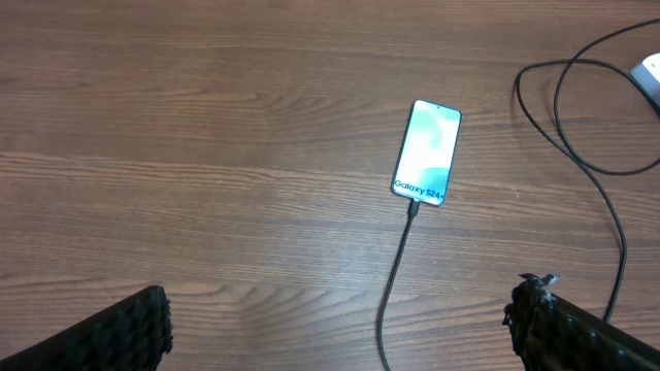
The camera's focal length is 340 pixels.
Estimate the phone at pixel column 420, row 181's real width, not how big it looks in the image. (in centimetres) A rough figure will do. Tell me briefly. Probably around 7 centimeters.
